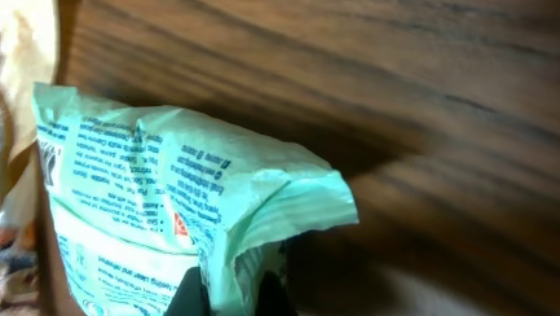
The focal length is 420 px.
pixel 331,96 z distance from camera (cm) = 10
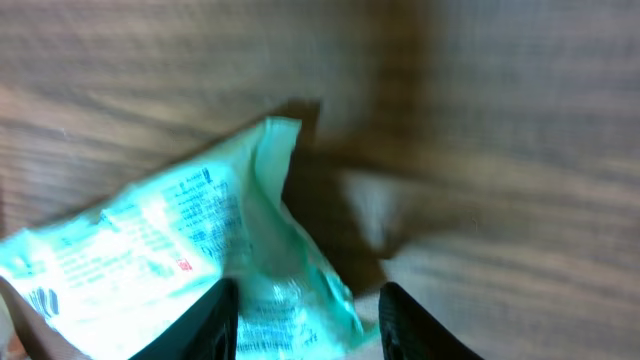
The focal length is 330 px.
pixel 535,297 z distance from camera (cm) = 10
